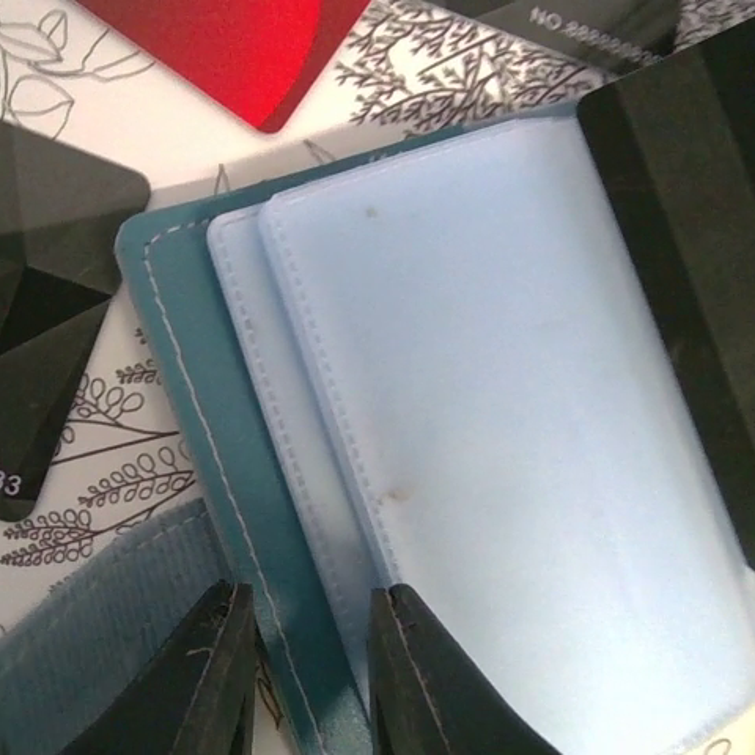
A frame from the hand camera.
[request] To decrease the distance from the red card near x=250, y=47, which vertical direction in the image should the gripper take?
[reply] up
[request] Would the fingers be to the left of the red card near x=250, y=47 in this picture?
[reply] no
